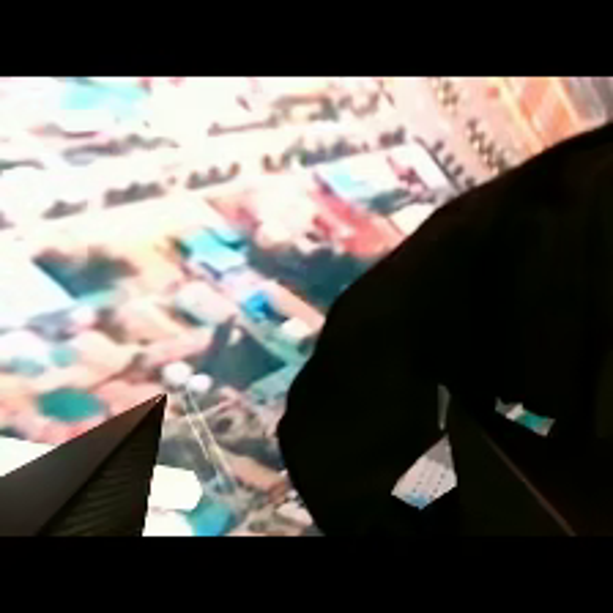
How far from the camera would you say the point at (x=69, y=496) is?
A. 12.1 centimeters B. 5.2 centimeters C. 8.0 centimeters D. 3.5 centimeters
C.

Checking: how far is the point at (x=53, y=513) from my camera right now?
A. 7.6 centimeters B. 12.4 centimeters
A.

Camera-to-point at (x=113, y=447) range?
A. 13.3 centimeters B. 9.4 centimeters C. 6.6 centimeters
B.

